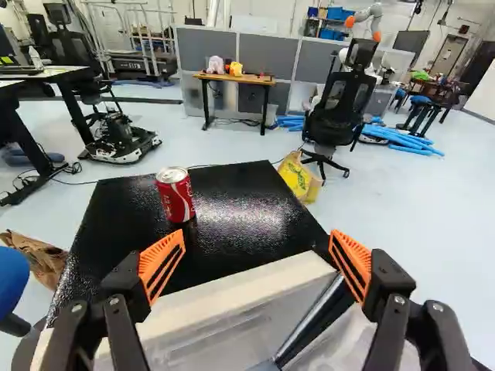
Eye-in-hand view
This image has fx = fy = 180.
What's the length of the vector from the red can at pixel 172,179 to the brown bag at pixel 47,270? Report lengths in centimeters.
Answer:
112.5 cm.
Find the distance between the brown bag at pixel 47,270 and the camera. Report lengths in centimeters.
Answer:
87.7 cm.
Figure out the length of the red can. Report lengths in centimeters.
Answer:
11.1 cm.
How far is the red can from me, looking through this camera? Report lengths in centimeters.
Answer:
32.2 cm.
